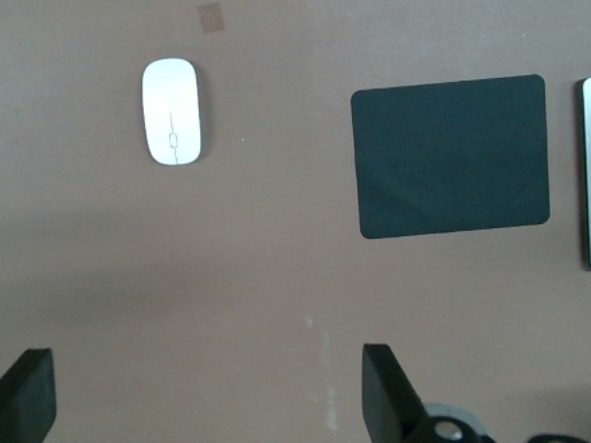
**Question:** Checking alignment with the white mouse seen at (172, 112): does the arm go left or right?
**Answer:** left

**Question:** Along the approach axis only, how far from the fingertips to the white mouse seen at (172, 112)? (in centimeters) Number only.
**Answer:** 39.3

